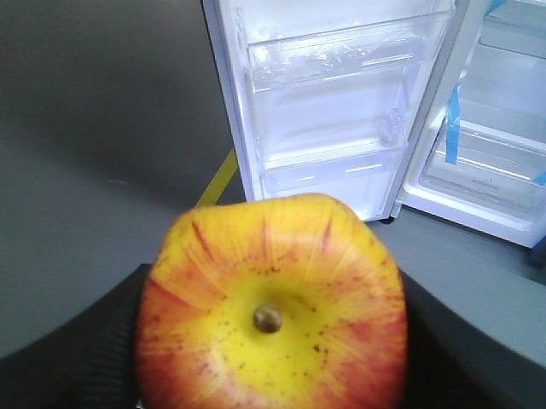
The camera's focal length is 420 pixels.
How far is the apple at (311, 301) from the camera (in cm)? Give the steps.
Physical size ≈ 5.9 cm
Endpoints: (142, 301), (404, 301)
Apparent size = 404 − 142 = 262 px
Distance from the camera = focal length × physical size ÷ apparent size = 420 × 5.9 ÷ 262 = 9.5 cm
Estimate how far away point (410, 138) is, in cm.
84.6
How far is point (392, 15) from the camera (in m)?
0.621
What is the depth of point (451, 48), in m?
0.691
